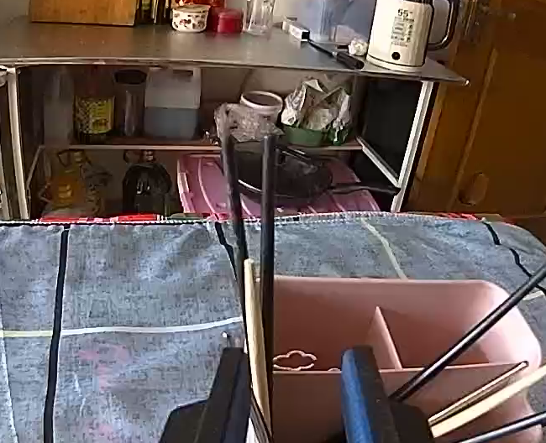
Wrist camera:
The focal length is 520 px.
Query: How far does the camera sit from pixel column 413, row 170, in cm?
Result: about 149.6 centimeters
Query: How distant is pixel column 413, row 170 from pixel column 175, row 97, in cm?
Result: about 72.3 centimeters
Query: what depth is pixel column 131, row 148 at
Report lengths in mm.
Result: about 1422 millimeters
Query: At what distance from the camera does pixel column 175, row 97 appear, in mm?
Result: about 1392 millimeters
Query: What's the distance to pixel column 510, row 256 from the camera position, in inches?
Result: about 21.9 inches
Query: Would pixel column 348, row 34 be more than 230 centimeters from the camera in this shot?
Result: no
